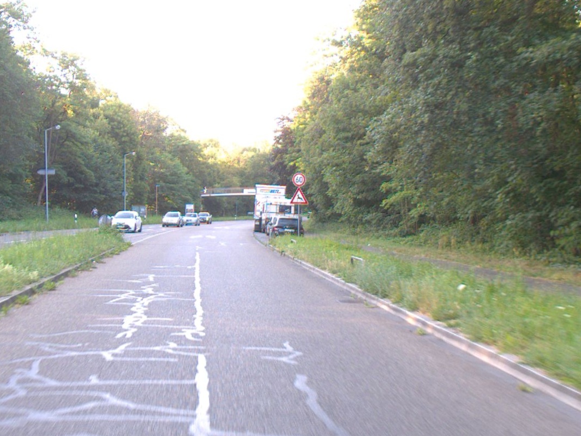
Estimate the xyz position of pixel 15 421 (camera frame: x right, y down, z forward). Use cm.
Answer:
(-199, 141, 629)

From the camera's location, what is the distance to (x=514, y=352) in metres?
9.38

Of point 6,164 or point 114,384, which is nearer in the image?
point 114,384

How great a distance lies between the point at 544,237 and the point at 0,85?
4870 cm

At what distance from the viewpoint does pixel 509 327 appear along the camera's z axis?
390 inches

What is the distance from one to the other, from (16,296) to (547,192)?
50.2 ft

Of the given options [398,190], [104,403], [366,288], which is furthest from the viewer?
[398,190]

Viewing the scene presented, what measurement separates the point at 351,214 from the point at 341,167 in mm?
6831

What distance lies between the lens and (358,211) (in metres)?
57.6

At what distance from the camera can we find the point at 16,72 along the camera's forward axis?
66611 mm

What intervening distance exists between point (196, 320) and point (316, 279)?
8.57 metres

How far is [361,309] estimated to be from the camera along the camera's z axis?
573 inches

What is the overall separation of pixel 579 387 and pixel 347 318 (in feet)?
19.1

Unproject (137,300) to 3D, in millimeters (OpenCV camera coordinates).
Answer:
(-2681, 1386, 15260)

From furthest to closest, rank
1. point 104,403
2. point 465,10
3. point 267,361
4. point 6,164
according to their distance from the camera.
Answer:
point 6,164 → point 465,10 → point 267,361 → point 104,403

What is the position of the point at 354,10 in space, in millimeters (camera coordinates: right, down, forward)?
(2593, -8057, 36114)

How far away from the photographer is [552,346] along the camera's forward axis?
9038 millimetres

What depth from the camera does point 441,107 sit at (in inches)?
737

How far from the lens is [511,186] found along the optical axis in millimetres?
26455

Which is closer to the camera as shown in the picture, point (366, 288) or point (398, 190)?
point (366, 288)

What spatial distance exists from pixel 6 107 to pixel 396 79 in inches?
2125

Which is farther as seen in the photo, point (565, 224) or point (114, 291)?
point (565, 224)

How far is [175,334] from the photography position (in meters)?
11.2
